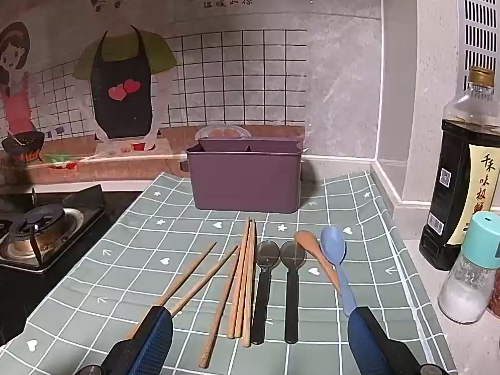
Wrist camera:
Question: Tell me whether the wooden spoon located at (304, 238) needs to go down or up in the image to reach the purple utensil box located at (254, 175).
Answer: up

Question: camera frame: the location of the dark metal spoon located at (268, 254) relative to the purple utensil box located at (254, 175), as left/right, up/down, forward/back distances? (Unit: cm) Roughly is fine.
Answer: 2cm right, 12cm down, 8cm back

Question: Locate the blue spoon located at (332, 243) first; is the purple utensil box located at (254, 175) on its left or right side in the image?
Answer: left

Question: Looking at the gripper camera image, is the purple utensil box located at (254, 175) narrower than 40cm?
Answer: yes

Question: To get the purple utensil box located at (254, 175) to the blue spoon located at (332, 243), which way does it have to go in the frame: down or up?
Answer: down

